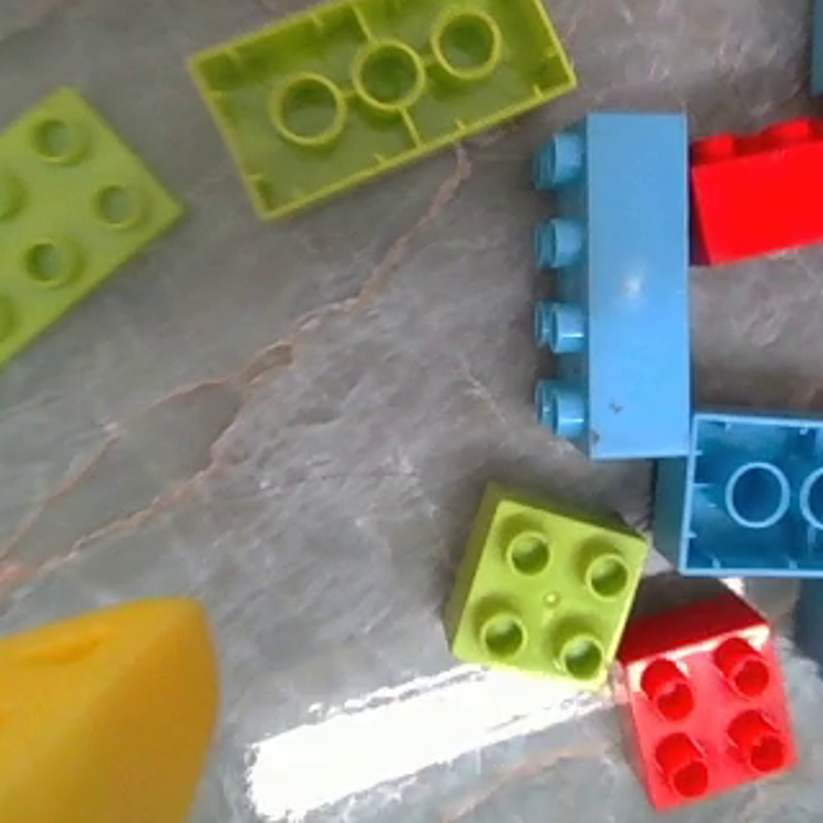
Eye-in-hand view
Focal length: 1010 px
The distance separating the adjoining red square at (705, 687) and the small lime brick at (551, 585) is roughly 0.039 m.
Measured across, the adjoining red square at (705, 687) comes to 0.032 m.
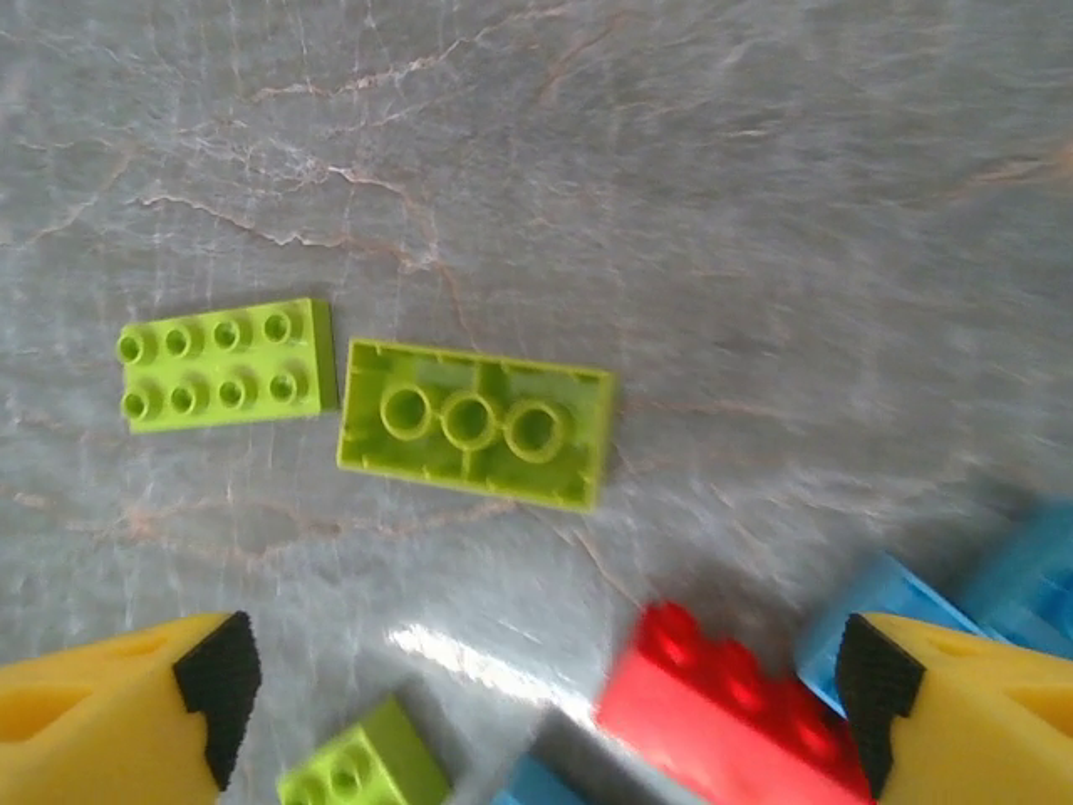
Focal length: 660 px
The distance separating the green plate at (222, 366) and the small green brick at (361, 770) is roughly 0.114 m.
